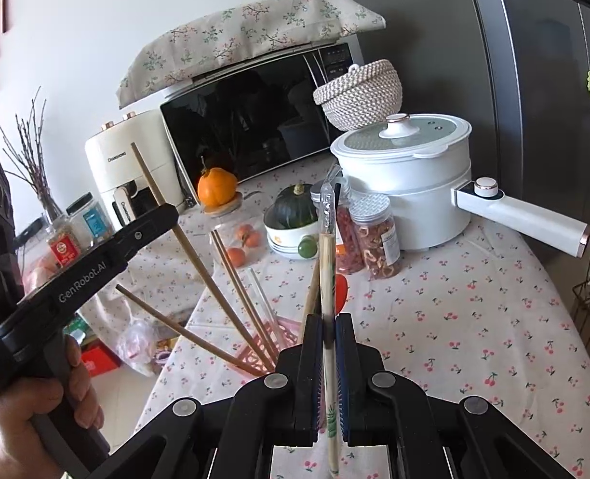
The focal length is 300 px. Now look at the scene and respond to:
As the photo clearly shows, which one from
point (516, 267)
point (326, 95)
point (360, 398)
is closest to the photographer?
point (360, 398)

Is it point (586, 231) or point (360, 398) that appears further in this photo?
point (586, 231)

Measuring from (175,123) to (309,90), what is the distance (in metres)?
0.303

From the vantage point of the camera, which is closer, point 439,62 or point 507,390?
point 507,390

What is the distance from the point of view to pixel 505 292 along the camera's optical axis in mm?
322

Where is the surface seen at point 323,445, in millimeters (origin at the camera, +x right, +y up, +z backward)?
(23, -213, -253)

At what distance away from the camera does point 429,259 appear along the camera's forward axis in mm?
435

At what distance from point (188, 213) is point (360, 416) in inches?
29.13

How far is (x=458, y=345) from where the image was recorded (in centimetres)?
29.5

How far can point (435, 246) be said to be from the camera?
0.453m

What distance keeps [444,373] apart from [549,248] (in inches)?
25.69

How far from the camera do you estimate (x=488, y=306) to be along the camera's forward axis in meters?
0.319

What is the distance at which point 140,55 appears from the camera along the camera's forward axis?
0.464 metres

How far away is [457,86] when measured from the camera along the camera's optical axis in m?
0.532

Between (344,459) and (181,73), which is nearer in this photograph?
(344,459)

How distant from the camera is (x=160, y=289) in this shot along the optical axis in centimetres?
73.6

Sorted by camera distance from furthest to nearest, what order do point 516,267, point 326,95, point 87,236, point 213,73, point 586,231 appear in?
point 87,236 > point 213,73 > point 326,95 > point 516,267 > point 586,231

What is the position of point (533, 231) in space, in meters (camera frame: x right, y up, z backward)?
(0.290, 0.012, -0.277)

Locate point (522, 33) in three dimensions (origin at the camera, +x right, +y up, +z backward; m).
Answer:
(0.403, 0.394, -0.325)

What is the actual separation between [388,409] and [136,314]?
82.7cm

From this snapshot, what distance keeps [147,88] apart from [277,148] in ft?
1.073

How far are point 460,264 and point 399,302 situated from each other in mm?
118

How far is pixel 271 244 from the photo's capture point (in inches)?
21.96
